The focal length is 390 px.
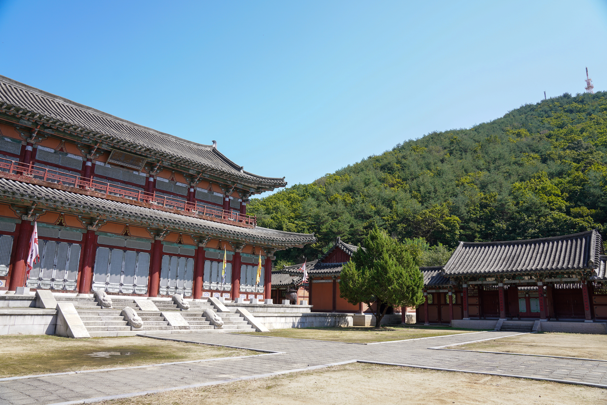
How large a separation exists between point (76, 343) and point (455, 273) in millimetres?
22949

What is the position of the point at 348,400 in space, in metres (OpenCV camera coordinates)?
(0.61, 2.68, 5.34)

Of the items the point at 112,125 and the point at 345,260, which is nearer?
the point at 112,125

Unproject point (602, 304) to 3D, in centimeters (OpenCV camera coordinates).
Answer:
(1725, 588, 2272)

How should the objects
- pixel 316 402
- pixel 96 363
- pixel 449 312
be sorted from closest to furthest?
pixel 316 402
pixel 96 363
pixel 449 312

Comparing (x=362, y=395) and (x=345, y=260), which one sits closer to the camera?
(x=362, y=395)

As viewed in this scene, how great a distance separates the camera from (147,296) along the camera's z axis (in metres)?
20.6

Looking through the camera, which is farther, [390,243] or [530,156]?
[530,156]

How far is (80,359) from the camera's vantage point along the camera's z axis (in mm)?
8391

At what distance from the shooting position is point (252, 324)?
60.5ft

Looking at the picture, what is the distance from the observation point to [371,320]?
26984 millimetres

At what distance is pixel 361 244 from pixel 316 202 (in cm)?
1473

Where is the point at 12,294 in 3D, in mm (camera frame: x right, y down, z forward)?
(-12004, 3771, 16219)

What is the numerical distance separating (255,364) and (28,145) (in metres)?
17.3

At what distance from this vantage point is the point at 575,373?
762 centimetres

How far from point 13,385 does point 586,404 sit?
8.05 m

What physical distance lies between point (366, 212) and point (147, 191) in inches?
1832

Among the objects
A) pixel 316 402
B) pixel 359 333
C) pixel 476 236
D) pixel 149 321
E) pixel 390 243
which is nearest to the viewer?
pixel 316 402

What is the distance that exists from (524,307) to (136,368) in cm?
2544

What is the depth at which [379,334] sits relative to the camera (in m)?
17.8

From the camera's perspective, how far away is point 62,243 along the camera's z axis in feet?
60.2

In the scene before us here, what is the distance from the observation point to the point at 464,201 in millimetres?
64438

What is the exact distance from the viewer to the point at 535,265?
24.5 metres
